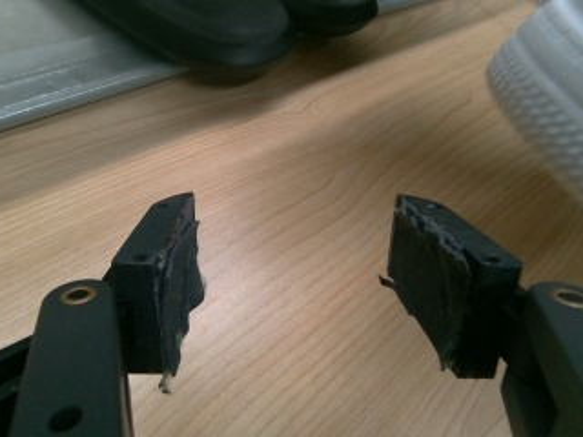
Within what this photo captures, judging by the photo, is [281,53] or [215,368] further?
[281,53]

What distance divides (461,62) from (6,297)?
1.166 ft

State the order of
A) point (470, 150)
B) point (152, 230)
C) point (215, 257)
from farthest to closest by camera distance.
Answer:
point (470, 150), point (215, 257), point (152, 230)

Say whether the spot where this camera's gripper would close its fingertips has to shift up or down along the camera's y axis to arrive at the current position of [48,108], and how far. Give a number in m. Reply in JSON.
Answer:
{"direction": "up", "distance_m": 0.062}

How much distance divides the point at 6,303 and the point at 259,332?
0.100 metres

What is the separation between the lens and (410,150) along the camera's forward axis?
10.23 inches

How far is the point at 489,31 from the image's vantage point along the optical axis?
384 mm

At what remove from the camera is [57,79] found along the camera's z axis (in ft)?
0.645

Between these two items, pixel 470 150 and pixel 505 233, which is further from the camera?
pixel 470 150

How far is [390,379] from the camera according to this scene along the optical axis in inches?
6.88

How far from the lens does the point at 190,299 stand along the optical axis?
9.4cm

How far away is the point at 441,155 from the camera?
10.47 inches

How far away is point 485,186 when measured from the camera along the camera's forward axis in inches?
10.36

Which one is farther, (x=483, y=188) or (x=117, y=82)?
(x=483, y=188)

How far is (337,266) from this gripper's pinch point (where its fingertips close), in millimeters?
87

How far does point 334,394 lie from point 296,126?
0.489ft

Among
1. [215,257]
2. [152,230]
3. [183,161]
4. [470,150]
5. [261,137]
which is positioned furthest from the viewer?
[470,150]

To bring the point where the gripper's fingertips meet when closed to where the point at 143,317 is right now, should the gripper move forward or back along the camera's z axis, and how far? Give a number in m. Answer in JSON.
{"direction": "back", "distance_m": 0.043}

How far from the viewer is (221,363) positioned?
0.155m

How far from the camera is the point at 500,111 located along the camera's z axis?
1.033 ft

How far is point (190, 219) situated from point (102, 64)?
6.45 inches

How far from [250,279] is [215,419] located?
0.193 ft

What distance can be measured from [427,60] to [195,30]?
0.202 m

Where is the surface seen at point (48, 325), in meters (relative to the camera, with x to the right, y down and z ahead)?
(-0.038, 0.017, 0.059)

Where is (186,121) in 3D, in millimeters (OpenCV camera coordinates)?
(-59, -54, 215)

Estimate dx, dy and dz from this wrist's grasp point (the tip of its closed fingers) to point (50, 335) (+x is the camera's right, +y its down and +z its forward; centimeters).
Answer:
(-3.6, 1.0, -5.7)

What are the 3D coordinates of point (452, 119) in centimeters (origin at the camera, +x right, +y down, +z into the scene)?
(11.4, -7.1, 29.2)
